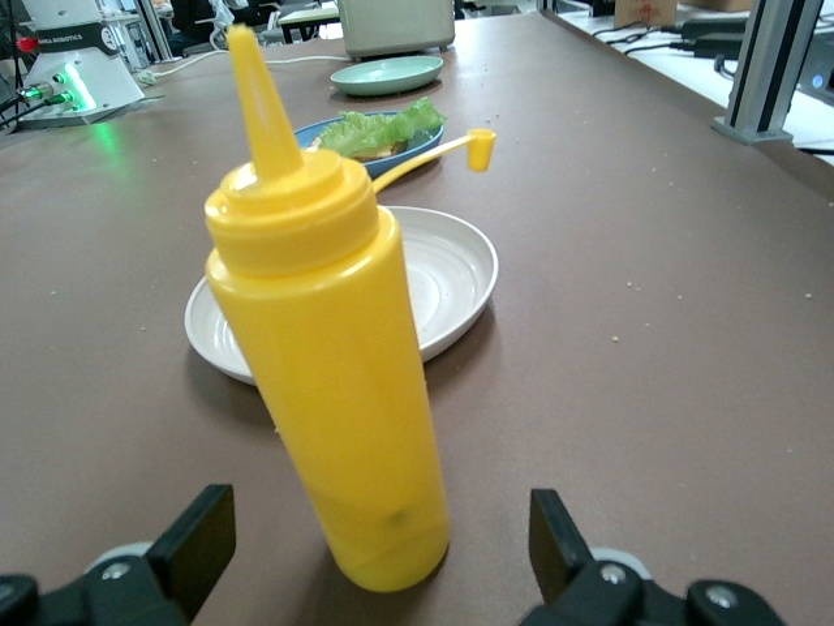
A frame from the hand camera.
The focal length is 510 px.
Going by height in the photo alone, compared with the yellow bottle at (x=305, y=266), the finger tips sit lower.
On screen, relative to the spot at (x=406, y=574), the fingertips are higher.
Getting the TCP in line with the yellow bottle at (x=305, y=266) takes 1.3 cm to the left and 7.6 cm up.
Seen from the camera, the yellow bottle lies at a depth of 10.5 cm.
